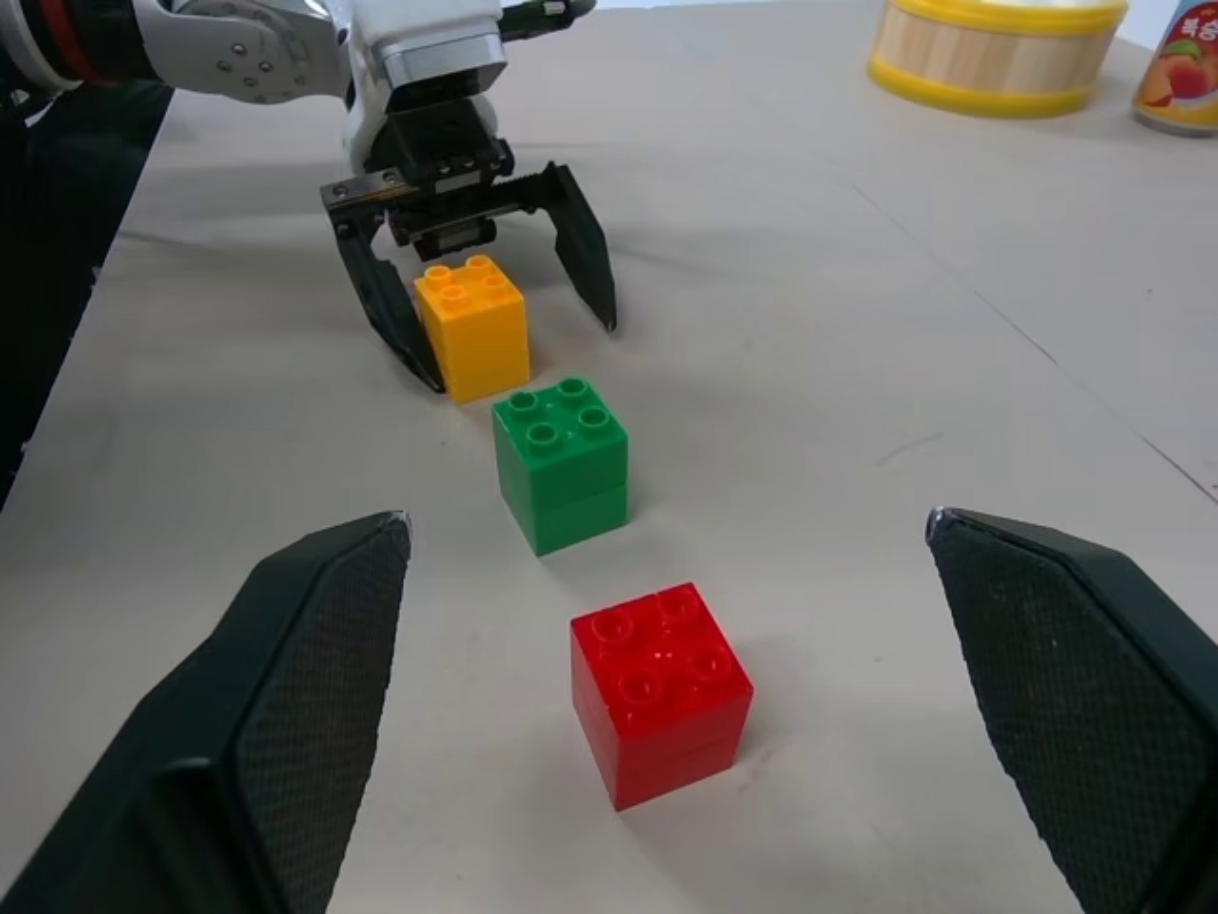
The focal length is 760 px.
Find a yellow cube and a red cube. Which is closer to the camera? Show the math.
Yellow cube: at (471, 305), depth: about 26.9 cm
Red cube: at (661, 690), depth: about 16.1 cm
Depths: 16.1 < 26.9
Closer: red cube
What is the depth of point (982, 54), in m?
0.518
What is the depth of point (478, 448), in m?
0.276
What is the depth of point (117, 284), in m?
0.350
